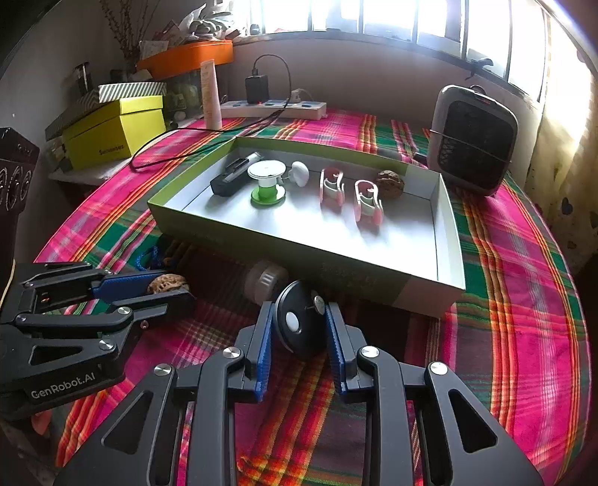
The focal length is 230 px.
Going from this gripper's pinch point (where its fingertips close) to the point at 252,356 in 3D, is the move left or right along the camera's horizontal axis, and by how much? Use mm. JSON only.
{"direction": "left", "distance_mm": 18}

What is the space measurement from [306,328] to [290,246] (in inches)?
1.84

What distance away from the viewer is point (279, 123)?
0.387 metres

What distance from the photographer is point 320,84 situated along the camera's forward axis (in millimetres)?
499

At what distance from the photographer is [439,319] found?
131 mm

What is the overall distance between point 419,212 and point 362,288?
12.1cm

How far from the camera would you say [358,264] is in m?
0.121

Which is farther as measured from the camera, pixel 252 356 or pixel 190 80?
pixel 190 80

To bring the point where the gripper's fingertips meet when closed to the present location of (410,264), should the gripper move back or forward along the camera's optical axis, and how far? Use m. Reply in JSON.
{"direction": "forward", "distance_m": 0.033}

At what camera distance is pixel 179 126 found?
0.446 meters

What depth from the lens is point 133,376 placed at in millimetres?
105

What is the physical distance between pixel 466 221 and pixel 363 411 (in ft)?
0.715

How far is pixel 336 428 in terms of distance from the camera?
9.2cm

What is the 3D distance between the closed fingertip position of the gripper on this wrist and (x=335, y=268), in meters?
0.033

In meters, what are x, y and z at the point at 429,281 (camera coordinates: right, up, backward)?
(0.073, -0.017, -0.110)

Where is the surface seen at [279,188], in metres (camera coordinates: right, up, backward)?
(-0.017, 0.061, -0.219)

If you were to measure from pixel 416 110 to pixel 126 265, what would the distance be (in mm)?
662

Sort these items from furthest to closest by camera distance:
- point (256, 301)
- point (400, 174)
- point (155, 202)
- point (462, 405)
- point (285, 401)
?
point (400, 174) → point (155, 202) → point (256, 301) → point (285, 401) → point (462, 405)

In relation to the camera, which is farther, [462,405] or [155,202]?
[155,202]

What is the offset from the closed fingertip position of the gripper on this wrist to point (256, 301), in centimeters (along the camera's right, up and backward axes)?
(-2.5, 0.7, -0.1)

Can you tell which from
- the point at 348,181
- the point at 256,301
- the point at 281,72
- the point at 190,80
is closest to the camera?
the point at 256,301

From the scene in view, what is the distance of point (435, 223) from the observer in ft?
0.622

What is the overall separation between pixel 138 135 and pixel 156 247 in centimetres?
36.3

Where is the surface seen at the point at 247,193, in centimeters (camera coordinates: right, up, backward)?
(-5.0, 5.7, -22.3)

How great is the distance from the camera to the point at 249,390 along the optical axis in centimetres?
6.5

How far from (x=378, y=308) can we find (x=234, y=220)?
0.138 metres

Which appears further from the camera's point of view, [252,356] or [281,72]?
[281,72]
